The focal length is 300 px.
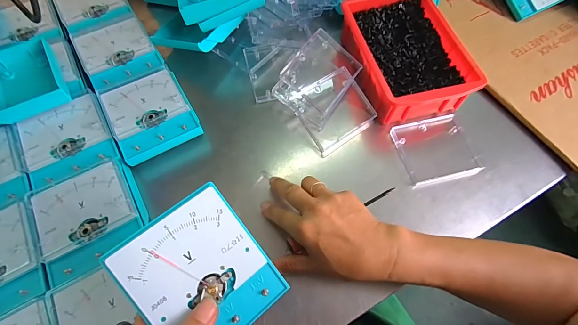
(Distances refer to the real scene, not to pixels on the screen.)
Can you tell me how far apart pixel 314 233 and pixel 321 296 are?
0.093 m

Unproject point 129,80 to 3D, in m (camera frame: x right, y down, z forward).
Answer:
(-0.219, -0.112, 0.406)

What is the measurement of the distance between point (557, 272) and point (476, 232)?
0.098m

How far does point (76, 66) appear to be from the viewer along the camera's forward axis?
1.357ft

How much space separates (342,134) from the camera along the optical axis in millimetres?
409

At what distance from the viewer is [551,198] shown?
1.054m

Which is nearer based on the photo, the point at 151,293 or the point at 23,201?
the point at 151,293

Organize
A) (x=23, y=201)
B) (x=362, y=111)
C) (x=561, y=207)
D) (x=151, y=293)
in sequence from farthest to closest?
(x=561, y=207), (x=362, y=111), (x=23, y=201), (x=151, y=293)

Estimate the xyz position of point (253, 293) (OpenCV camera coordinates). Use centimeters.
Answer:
(-2.9, 10.9, 24.5)

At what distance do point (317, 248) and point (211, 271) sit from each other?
0.098 meters

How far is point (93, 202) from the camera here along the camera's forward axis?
331 millimetres

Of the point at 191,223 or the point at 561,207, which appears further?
the point at 561,207

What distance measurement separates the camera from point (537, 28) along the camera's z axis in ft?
1.594

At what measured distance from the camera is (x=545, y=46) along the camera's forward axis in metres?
0.467

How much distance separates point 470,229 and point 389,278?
157 millimetres

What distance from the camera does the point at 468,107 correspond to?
0.422 metres

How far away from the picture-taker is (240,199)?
14.67 inches

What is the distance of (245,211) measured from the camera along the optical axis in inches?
14.61

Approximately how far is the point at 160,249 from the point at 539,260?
1.084 feet

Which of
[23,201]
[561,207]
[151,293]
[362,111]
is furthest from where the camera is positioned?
[561,207]

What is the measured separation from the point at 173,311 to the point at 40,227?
0.206m

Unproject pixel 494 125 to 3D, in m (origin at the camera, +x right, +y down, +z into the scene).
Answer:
(0.288, -0.052, 0.414)

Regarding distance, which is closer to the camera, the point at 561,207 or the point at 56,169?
the point at 56,169
